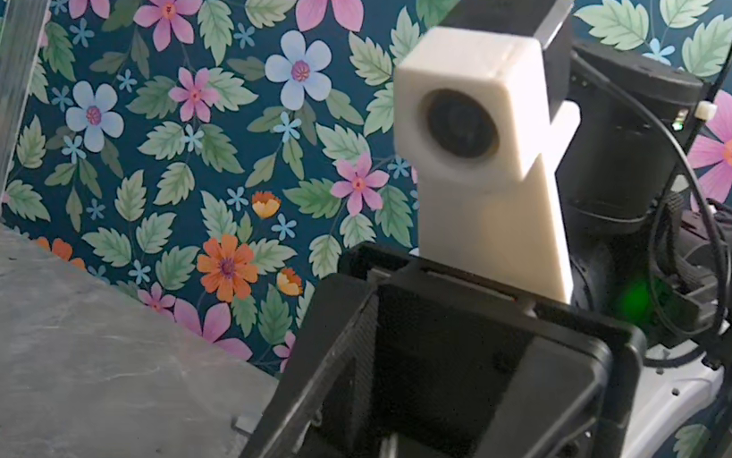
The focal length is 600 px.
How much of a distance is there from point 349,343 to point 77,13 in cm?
79.3

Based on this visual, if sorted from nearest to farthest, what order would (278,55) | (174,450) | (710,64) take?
(174,450)
(710,64)
(278,55)

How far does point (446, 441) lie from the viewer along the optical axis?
7.73 inches

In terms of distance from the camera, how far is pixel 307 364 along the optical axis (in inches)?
6.66

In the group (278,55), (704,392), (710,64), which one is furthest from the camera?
(278,55)

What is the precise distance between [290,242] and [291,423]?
2.127 ft

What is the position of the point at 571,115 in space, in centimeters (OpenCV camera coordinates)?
(5.8, -3.0, 16.7)

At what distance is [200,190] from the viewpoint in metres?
0.814

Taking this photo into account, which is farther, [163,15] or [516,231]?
[163,15]

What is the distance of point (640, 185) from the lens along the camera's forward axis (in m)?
0.221

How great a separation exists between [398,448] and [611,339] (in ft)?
0.255

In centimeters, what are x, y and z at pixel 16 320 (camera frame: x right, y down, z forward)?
(-37.7, 9.2, 66.5)

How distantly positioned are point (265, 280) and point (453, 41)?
700 mm

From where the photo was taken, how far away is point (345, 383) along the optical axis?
0.182m

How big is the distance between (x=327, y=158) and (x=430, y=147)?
0.616 metres

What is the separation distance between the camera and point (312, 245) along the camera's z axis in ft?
2.595

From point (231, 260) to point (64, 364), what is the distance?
244mm

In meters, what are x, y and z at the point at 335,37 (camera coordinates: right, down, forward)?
(-0.037, -0.219, 0.728)

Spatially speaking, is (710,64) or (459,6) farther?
(710,64)

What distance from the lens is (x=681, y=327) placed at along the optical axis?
0.256 metres

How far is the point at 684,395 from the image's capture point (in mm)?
383

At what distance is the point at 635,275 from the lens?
0.250 m

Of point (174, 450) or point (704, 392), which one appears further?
point (174, 450)
